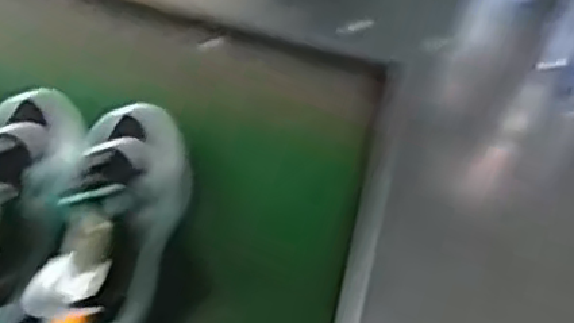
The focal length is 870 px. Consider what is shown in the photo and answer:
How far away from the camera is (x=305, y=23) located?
4.063ft

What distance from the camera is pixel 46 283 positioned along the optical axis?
65.9cm

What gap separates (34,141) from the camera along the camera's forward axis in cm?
79.1

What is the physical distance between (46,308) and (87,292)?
0.111 feet

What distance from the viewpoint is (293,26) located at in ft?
4.077

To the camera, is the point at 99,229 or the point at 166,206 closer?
the point at 99,229

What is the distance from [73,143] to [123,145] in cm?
5.5

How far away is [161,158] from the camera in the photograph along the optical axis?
793mm

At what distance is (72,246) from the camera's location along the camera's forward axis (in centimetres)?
67.1

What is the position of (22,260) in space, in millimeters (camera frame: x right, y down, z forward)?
(-213, 79, 697)

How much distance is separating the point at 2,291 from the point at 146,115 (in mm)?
211

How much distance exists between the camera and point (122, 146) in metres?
0.779

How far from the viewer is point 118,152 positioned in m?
0.777

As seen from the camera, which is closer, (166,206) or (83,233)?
(83,233)

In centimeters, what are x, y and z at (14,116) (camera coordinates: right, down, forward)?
(-25.2, -4.1, 80.2)

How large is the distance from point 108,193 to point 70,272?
0.066 metres

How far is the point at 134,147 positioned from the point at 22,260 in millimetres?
146

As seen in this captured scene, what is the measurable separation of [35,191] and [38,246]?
83 mm

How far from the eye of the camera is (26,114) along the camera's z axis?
0.805m

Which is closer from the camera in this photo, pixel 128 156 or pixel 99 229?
pixel 99 229

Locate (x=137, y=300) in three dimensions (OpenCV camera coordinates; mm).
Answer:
(-128, 119, 740)
